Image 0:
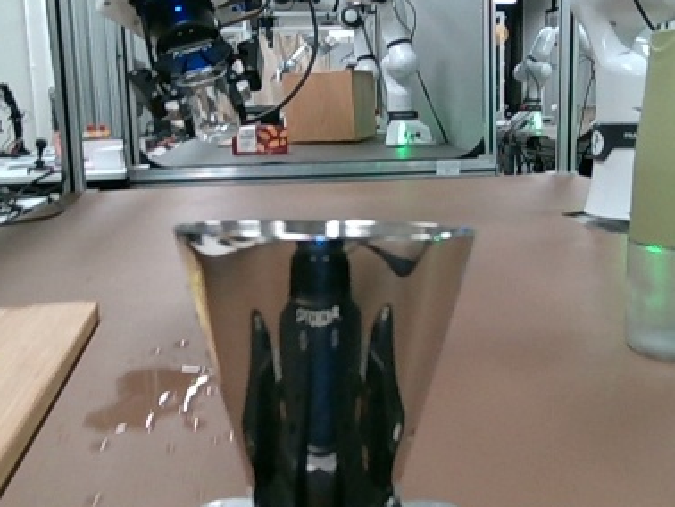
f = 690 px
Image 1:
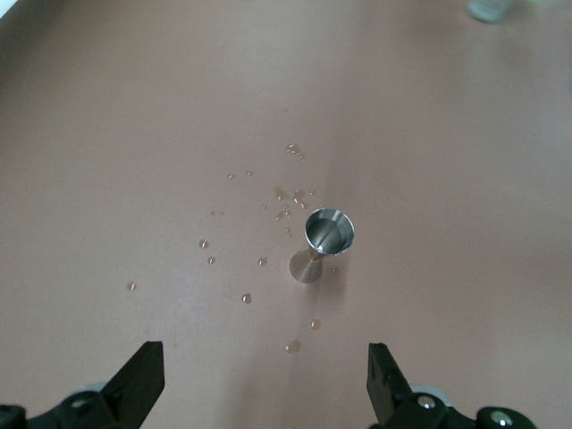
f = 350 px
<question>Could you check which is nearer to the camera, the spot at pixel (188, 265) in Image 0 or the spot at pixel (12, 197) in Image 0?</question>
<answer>spot at pixel (188, 265) in Image 0</answer>
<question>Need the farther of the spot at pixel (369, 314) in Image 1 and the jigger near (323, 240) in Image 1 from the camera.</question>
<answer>spot at pixel (369, 314) in Image 1</answer>
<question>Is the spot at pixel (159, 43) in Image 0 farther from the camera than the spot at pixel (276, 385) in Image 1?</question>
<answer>Yes.</answer>
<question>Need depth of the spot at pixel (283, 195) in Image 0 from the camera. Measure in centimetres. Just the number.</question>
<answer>145</answer>
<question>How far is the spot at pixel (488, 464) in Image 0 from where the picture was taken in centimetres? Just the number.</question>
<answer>37</answer>
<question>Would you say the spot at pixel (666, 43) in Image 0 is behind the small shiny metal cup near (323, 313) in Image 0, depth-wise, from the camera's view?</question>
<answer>Yes.</answer>
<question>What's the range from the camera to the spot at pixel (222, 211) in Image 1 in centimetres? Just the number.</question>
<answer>44</answer>
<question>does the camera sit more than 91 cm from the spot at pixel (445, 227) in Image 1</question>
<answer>No.</answer>
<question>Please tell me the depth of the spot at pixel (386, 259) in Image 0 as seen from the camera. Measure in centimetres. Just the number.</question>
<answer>10</answer>
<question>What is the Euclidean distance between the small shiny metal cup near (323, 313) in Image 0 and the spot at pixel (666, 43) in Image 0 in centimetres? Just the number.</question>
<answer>45</answer>
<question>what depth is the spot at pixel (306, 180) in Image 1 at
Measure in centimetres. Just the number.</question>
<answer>48</answer>
